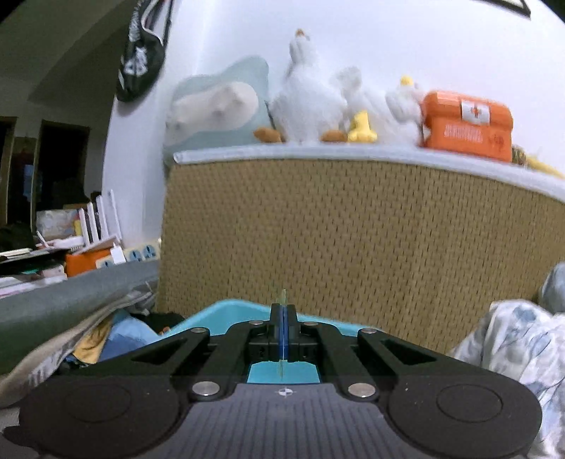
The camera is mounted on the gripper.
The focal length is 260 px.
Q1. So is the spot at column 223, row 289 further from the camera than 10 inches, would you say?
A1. yes

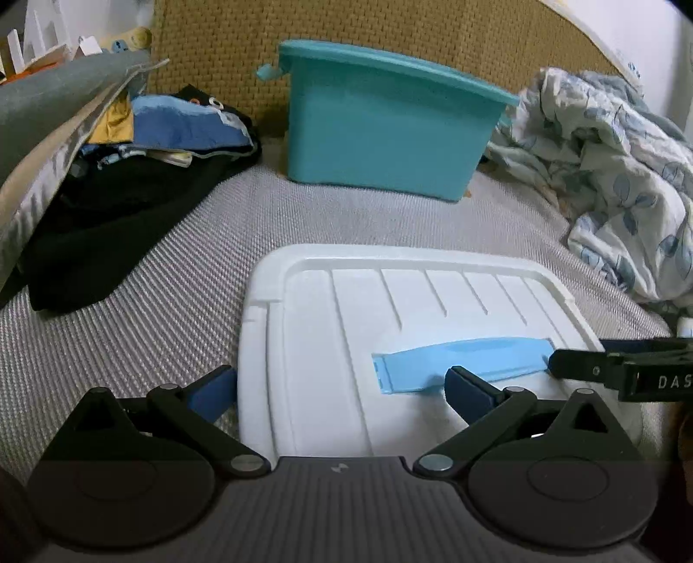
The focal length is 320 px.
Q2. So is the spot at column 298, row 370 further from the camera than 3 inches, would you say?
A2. yes

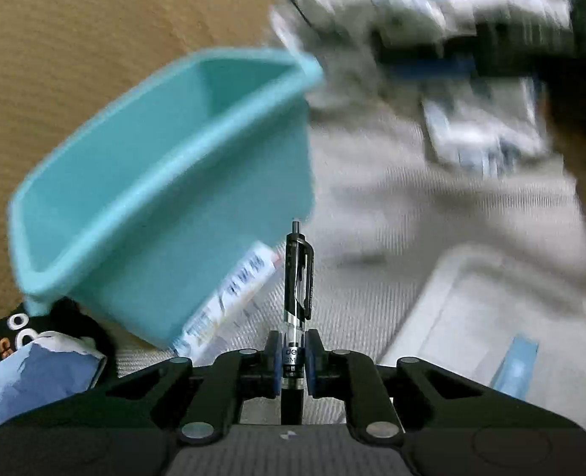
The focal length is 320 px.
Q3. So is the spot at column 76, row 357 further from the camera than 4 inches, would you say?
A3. yes

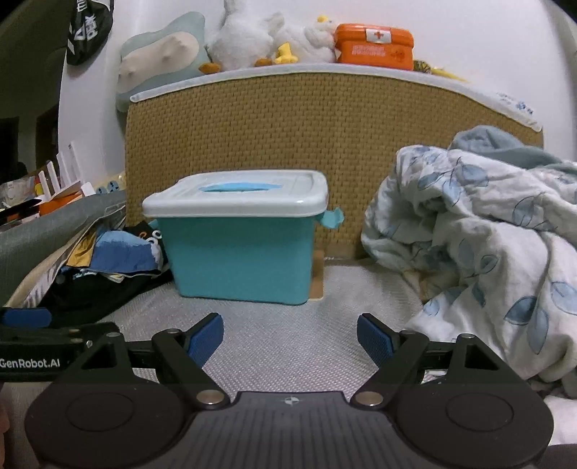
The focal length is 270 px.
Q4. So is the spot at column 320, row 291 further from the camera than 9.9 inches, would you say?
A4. yes

